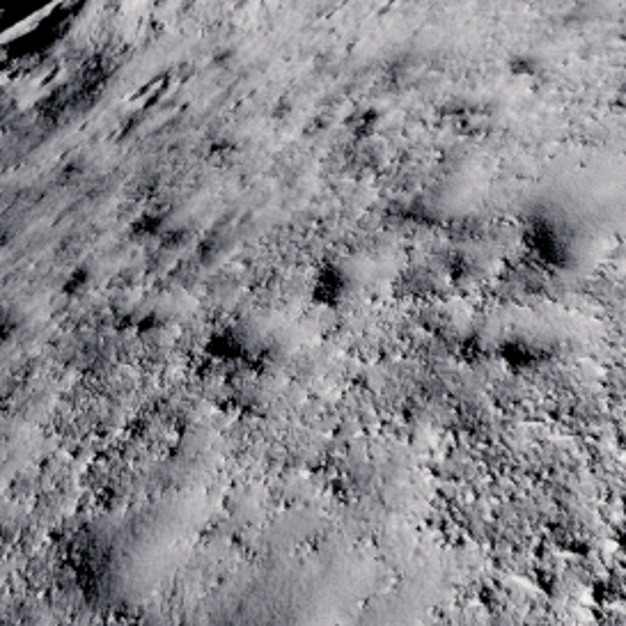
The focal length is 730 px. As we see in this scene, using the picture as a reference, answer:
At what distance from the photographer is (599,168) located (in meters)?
6.15

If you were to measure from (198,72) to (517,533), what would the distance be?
14474mm

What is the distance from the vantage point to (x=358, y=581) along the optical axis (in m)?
3.72

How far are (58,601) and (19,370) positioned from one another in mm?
3718

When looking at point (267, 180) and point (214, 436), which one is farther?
point (267, 180)

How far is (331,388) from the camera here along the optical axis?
17.5 ft

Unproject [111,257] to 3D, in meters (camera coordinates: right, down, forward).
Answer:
(-2.32, -0.56, 9.76)

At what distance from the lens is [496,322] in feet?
16.7

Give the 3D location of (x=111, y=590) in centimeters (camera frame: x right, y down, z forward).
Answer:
(-120, 171, 458)

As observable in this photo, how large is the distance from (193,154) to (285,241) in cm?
471

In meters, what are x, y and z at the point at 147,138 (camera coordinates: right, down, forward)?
(-2.64, -2.82, 14.05)

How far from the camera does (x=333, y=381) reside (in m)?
5.38

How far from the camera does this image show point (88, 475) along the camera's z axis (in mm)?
5794

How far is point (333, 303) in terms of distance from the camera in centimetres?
633

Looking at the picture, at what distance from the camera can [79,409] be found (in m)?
6.75

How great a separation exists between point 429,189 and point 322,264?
4.39 ft

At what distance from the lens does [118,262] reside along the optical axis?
951cm

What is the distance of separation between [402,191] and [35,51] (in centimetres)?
1806

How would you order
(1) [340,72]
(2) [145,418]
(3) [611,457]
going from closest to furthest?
(3) [611,457] → (2) [145,418] → (1) [340,72]

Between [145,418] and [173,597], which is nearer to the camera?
[173,597]

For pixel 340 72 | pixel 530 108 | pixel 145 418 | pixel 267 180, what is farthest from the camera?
pixel 340 72

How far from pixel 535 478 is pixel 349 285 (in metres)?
3.06

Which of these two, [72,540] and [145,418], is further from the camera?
[145,418]
